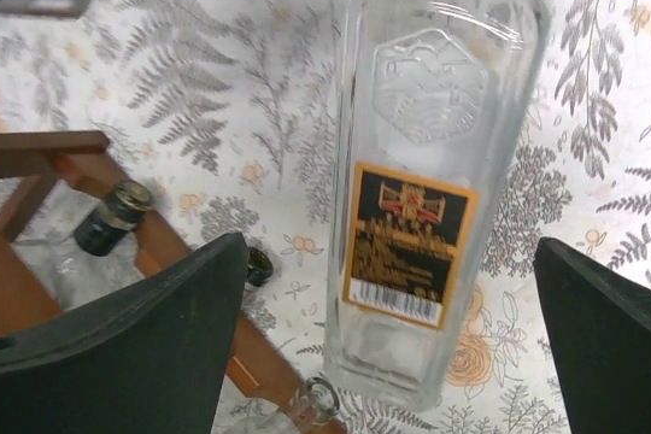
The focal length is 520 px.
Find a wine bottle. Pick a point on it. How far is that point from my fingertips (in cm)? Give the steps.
Where the fingertips would meet: pixel (392, 245), depth: about 14.9 cm
Wine bottle: pixel (430, 163), depth: about 17.9 cm
Forward = object depth - fingertip depth = 17.9 - 14.9 = 3.0 cm
Right of the fingertips: about 1.3 cm
Down from the fingertips: about -2.5 cm
Distance = sqrt(forward^2 + right^2 + down^2) = sqrt(3.0^2 + 1.3^2 + (-2.5)^2) = 4.1 cm
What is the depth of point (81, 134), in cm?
38.1
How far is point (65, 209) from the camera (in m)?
0.419
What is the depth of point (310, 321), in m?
0.370
